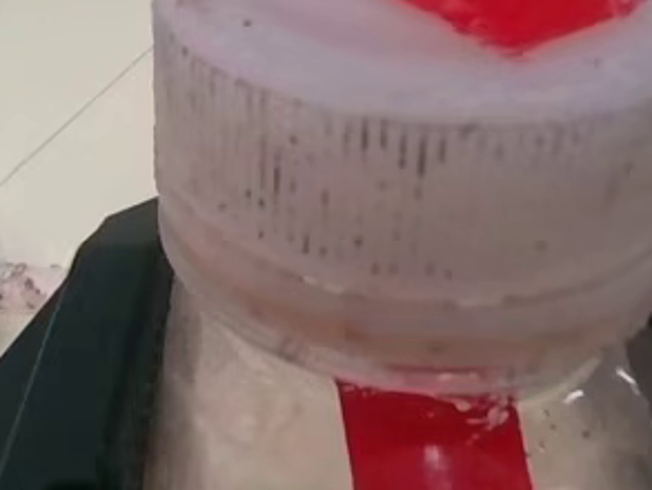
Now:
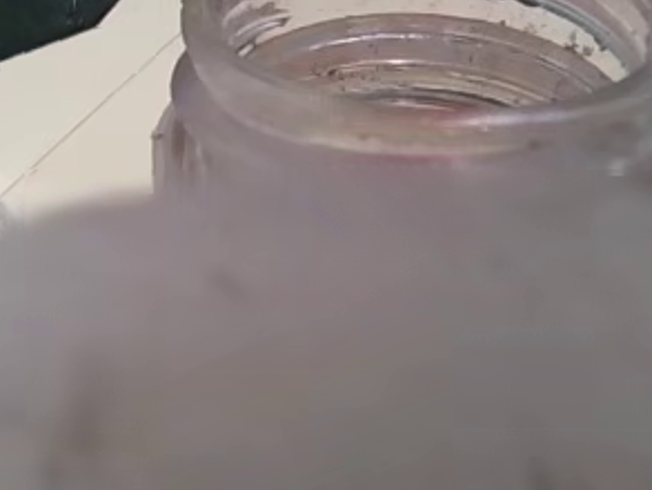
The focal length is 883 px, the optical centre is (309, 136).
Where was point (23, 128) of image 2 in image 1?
[0, 137]
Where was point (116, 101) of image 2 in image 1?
[94, 110]
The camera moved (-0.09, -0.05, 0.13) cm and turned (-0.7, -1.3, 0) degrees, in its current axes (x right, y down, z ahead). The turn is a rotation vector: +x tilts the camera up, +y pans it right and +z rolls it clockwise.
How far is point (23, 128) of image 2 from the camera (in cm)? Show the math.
Same point in image 1: (0, 137)
Lens distortion: small
Corrected for the turn = (0, 137) rotated by (0.7, 1.3, 0) degrees = (22, 126)
Shift in y = 126 - 128 = -2 px, too small to triangulate
Depth: about 42.6 cm
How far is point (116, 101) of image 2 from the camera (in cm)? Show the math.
Same point in image 1: (94, 110)
Lens distortion: small
Corrected for the turn = (94, 110) rotated by (0.7, 1.3, 0) degrees = (115, 99)
Shift in y = 99 - 101 = -2 px, too small to triangulate
Depth: about 44.7 cm
